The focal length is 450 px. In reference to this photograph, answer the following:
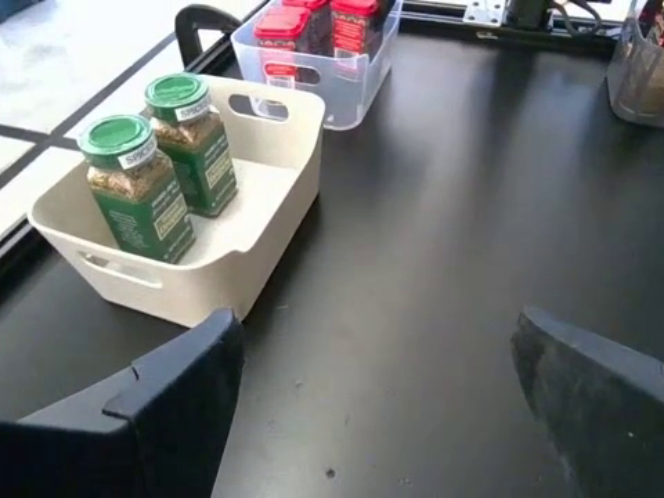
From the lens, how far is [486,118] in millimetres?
485

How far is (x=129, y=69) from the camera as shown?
2.387m

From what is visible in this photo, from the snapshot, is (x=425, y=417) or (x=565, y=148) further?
(x=565, y=148)

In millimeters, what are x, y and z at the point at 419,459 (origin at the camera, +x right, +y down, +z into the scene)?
(50, 119, 251)

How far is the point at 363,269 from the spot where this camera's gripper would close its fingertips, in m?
0.238

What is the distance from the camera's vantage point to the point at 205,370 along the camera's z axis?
0.263ft

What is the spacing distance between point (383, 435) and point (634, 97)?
440 millimetres

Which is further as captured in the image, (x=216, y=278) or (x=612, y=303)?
(x=612, y=303)

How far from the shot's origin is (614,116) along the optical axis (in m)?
0.483

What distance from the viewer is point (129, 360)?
0.977ft

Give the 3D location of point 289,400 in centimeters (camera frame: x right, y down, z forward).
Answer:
(-2.6, 9.4, 27.7)

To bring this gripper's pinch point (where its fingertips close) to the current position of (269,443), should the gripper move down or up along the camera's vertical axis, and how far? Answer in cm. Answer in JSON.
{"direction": "down", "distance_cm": 9.3}

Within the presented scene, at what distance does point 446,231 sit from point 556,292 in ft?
0.314

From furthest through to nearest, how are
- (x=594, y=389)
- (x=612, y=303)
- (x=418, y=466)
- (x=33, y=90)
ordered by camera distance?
(x=33, y=90) > (x=612, y=303) > (x=418, y=466) > (x=594, y=389)

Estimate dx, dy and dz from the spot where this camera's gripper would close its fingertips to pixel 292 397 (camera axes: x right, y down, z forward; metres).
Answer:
(-0.036, 0.072, 0.169)

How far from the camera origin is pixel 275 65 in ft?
1.419

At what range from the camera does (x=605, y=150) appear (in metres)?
0.443

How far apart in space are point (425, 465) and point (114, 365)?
0.678 feet

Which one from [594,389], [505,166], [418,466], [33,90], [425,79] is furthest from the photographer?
[33,90]

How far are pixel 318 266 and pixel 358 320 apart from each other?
5.8 centimetres

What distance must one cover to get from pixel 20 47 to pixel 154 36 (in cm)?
76.5

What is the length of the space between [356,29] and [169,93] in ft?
0.843

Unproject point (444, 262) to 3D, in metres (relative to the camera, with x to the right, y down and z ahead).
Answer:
(0.088, 0.010, 0.349)

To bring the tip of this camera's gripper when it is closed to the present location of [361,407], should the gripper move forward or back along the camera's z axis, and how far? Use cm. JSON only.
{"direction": "forward", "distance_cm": 16.4}

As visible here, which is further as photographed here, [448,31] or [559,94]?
[448,31]

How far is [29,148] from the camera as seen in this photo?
6.314 feet

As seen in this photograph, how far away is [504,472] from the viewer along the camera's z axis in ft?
0.806
